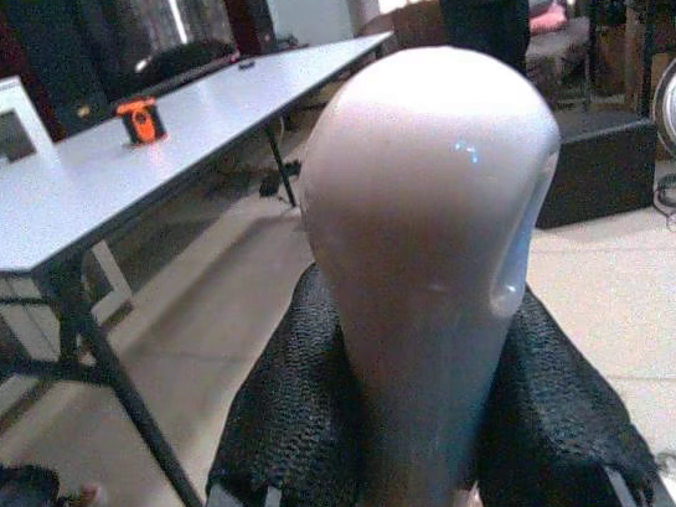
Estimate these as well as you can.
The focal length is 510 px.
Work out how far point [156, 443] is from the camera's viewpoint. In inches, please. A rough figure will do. 31 in
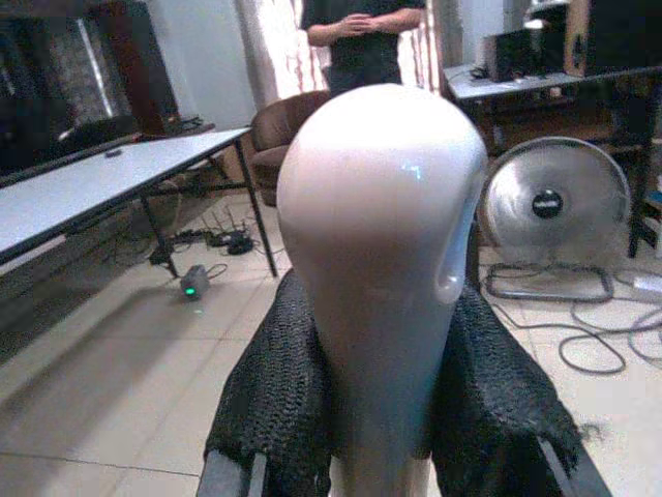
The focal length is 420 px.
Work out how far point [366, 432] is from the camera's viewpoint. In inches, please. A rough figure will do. 3 in
